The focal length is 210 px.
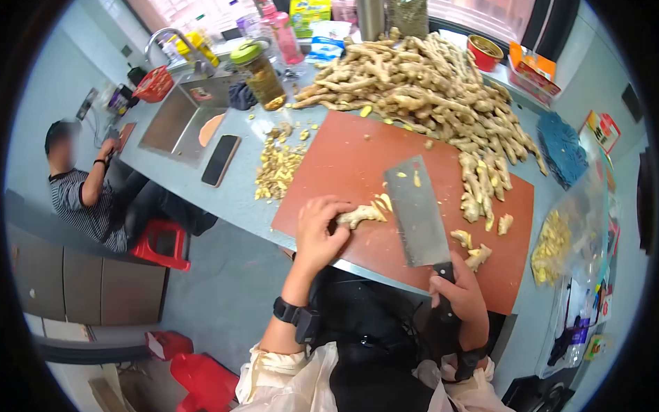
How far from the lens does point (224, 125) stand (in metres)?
0.54

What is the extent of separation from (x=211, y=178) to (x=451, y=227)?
54.7 cm

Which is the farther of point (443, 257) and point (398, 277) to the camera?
point (398, 277)

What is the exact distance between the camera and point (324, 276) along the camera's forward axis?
491 millimetres

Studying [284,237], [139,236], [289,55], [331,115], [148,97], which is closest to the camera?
[284,237]

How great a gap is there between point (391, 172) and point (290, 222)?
0.21 m

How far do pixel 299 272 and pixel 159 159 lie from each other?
65.3cm

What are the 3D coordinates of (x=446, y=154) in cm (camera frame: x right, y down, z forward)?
(24.2, -10.5, 38.4)

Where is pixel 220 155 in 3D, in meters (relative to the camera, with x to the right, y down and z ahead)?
(-0.287, -0.131, 0.496)

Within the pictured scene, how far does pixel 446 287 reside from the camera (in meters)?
0.27

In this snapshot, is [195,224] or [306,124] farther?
[195,224]

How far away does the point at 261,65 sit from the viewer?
1.259 ft

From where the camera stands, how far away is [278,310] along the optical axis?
1.066 feet

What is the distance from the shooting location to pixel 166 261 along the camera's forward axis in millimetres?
1148

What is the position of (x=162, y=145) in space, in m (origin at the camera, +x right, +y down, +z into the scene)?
(-1.227, -0.438, 1.157)

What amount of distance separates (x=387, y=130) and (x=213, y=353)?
1.74 meters

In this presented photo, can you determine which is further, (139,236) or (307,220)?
(139,236)

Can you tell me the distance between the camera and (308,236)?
1.123 ft

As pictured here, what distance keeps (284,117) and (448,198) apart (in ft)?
1.43

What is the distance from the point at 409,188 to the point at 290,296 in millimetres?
269

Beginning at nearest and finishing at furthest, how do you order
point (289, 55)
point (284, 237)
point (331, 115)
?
point (284, 237) < point (331, 115) < point (289, 55)

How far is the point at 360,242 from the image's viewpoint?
14.66 inches

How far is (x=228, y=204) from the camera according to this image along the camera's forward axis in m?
0.47
